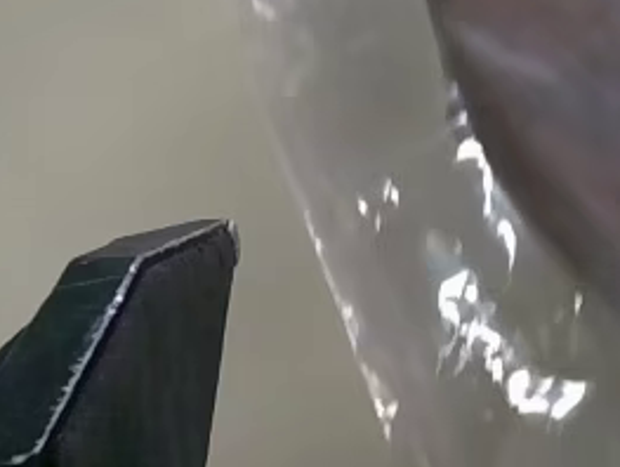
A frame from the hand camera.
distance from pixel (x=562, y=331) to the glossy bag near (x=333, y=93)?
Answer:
About 7.3 cm.
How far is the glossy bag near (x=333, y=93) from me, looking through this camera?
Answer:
20.3 cm.
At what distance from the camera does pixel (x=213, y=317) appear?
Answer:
9.9 cm or so.
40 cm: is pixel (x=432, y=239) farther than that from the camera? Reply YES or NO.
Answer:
NO
